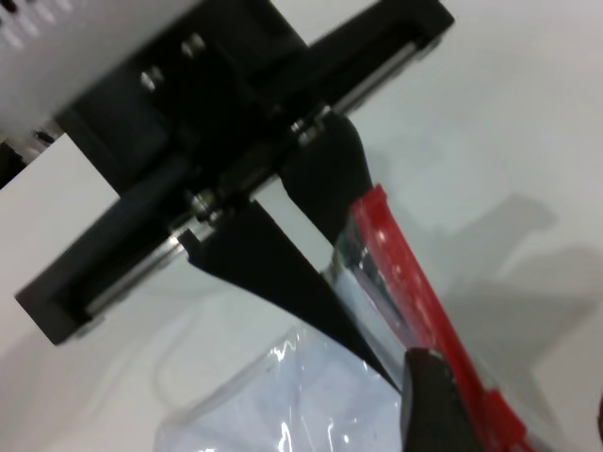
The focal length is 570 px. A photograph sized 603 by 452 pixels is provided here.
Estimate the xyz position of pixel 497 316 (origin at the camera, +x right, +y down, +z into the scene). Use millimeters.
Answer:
(82, 35, 234)

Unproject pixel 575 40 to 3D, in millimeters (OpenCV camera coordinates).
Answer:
(147, -101, 305)

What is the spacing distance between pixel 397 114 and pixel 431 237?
0.329ft

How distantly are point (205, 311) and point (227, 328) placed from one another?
0.024m

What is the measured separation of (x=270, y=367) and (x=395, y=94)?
0.184 metres

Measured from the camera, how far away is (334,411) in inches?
9.68

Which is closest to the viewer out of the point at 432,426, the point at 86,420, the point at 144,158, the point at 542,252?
the point at 432,426

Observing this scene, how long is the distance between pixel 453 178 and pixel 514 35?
0.106 m

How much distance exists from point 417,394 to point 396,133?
0.250m

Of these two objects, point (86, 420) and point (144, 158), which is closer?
point (144, 158)

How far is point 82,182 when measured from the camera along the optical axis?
521 millimetres

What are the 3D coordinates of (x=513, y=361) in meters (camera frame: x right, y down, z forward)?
(0.083, 0.050, 0.219)

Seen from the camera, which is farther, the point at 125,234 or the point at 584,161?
the point at 584,161

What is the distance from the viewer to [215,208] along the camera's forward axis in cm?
14.2

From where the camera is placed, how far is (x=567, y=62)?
11.72 inches

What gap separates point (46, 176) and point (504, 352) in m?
0.491

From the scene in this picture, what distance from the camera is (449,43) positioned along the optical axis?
358mm

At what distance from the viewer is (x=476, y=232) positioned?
0.865 ft

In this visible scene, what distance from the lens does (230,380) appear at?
0.951ft

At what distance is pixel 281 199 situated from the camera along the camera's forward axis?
351mm

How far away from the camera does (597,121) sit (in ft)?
0.872

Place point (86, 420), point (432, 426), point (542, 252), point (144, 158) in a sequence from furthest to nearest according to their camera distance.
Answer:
point (86, 420) → point (542, 252) → point (144, 158) → point (432, 426)

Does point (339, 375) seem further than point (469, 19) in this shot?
No
